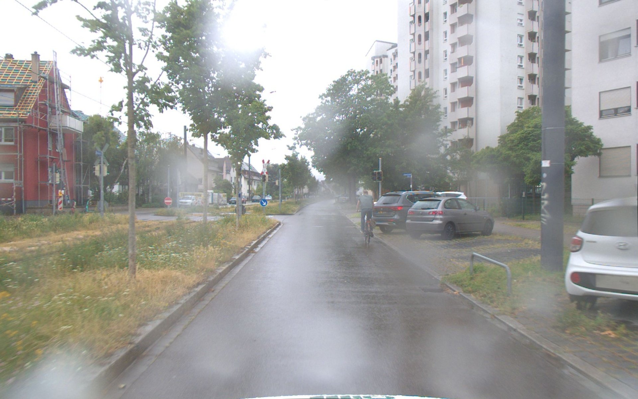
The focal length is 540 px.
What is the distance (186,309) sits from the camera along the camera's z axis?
6956mm

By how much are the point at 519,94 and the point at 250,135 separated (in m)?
58.2

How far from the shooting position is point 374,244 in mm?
17373

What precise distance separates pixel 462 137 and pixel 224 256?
64932mm

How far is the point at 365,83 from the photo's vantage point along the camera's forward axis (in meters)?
61.5

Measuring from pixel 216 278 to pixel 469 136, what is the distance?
63732 millimetres

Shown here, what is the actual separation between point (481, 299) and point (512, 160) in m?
24.9

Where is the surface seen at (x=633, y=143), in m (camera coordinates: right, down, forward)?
(15.00, -2.45, 26.00)

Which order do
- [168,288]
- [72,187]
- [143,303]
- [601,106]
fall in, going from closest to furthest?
[143,303] → [168,288] → [601,106] → [72,187]

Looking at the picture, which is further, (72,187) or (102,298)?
(72,187)

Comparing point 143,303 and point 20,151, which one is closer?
point 143,303

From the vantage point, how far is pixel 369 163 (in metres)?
57.2

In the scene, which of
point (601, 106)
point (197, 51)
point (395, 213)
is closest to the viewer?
point (197, 51)

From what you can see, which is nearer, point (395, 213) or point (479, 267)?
point (479, 267)

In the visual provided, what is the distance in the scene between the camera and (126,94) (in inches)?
329

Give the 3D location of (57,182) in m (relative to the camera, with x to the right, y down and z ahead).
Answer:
(-21.98, -1.12, 44.26)

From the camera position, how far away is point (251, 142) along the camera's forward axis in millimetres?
20218

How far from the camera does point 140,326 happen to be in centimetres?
560

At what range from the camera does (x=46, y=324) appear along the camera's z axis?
518 centimetres

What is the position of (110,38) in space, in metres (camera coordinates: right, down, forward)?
(-3.00, -2.10, 7.52)

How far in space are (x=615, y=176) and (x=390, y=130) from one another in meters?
30.5

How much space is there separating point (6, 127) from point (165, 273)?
39.5 m

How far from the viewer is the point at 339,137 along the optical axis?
65952mm
